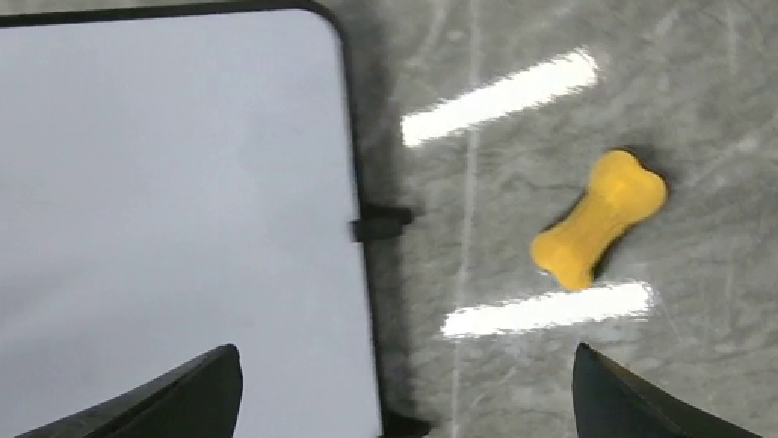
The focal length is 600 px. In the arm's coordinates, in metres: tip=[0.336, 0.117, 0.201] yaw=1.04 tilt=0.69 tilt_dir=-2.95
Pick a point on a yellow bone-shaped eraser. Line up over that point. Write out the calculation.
Yellow bone-shaped eraser: pixel (626, 192)
Where the gripper would land: (590, 209)
Gap right in the image ≈ 0.015 m
Gap up in the image ≈ 0.010 m
Image right, in the arm's axes = (cos(yaw), sin(yaw)) = (cos(1.04), sin(1.04)) = (0.506, 0.862)
Image up, in the arm's axes = (-sin(yaw), cos(yaw)) = (-0.862, 0.506)
Move = gap right * image right + gap up * image up = 0.015 * (0.506, 0.862) + 0.010 * (-0.862, 0.506) = (-0.001, 0.018) m
Goal = tip + move = (0.336, 0.117) + (-0.001, 0.018) = (0.335, 0.135) m
Length of the move = sqrt((-0.001)^2 + 0.018^2) = 0.018 m
Lined up before the move (within 0.02 m)? 0.018 < 0.02, so yes
